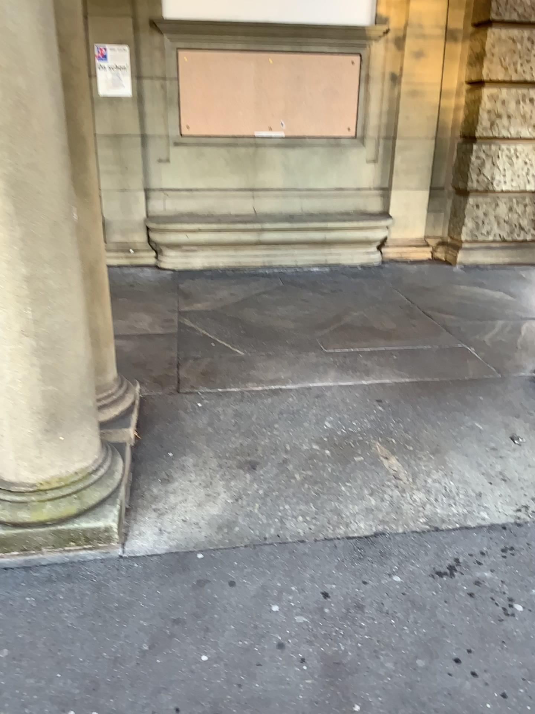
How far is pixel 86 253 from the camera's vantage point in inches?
88.3

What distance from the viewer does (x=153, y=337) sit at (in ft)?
13.8

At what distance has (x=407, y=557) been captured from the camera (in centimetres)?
216

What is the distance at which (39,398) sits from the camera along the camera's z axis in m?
2.03

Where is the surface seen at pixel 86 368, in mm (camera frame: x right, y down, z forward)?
(-644, 68, 2111)

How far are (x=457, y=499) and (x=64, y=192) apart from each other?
193 centimetres

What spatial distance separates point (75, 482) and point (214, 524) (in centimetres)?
56

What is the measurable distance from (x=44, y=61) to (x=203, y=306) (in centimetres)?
323

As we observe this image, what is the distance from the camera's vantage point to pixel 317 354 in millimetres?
3887

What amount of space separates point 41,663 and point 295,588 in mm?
821

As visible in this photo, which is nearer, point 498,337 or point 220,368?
point 220,368

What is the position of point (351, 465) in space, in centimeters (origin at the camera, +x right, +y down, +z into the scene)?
(39, 54, 272)

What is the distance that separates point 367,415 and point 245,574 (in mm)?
1303

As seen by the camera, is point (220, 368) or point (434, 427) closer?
point (434, 427)

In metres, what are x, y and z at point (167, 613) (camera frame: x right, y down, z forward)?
(-0.32, 0.86, 1.92)

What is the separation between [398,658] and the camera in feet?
5.80

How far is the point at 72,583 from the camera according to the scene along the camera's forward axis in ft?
6.68

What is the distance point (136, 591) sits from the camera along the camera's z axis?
6.57 feet

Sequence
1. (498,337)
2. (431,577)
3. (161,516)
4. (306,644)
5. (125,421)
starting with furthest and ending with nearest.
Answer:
(498,337) > (125,421) > (161,516) > (431,577) > (306,644)

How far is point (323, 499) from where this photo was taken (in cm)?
249

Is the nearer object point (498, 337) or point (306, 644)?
point (306, 644)

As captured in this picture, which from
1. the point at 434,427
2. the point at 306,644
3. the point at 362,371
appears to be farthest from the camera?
the point at 362,371

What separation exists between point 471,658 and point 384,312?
3.27 meters
